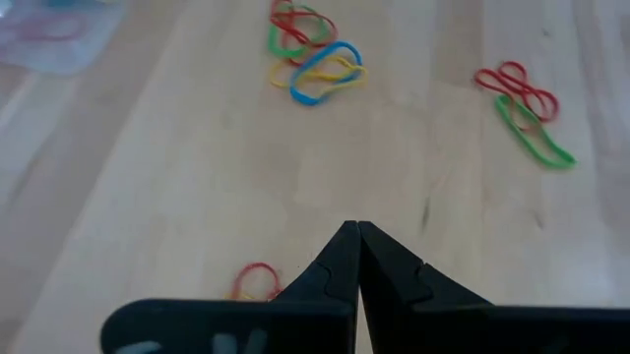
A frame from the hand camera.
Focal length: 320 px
- Need depth of the point at (544, 62) from the camera.
1: 5.3 inches
2: 7.9 inches
3: 11.7 inches
4: 3.5 inches
- 3
- Estimate the true distance between the point at (177, 204) and the point at (410, 259).
1: 7.5 inches
2: 5.0 inches
3: 11.3 inches
- 1
- Could you estimate how far the point at (177, 204) is from the camera?
1: 8.8 inches
2: 18.0 inches
- 1
- Seen from the camera, which is farther off, the point at (42, 64) or the point at (410, 259)?
1: the point at (410, 259)
2: the point at (42, 64)
- 2
- From the viewpoint of this shot, is the point at (464, 156) under 20 inches away?
1: No
2: Yes
- 2
- Please tell me the depth of the point at (194, 133) as seen from the camera.
1: 4.4 inches
2: 9.6 inches
- 2
